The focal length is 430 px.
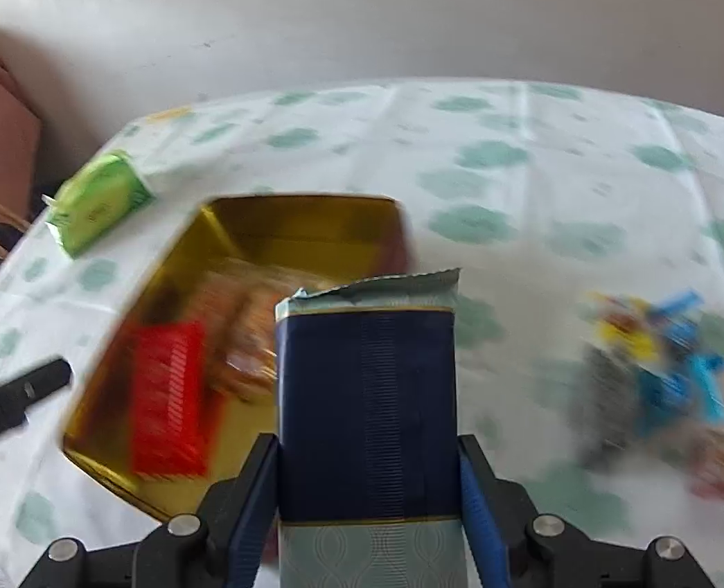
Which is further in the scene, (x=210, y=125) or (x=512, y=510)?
(x=210, y=125)

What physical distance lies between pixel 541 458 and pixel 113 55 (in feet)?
6.247

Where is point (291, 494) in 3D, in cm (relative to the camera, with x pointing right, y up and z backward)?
(-1.8, -5.2, -10.0)

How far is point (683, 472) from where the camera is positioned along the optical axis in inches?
6.62

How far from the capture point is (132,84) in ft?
4.665

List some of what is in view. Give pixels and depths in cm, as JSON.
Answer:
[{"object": "gold tin", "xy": [296, 219], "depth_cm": 32.1}, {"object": "dark blue snack packet", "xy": [369, 406], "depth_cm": 11.0}, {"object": "table", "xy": [580, 163], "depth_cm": 34.1}]

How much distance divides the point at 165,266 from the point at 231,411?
0.414 ft

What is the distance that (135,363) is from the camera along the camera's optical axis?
266 millimetres

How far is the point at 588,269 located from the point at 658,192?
13.0 cm

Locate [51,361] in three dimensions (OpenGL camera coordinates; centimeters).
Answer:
(-16.2, -3.2, -17.7)

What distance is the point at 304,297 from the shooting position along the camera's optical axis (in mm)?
127

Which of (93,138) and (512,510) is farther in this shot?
(93,138)

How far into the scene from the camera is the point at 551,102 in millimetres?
421

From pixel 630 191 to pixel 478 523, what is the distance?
13.23 inches

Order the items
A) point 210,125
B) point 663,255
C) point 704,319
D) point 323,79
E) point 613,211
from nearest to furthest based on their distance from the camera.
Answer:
point 704,319 → point 663,255 → point 613,211 → point 210,125 → point 323,79

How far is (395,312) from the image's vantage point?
4.83 inches

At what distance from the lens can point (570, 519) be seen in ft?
0.570

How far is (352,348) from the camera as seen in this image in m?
0.118
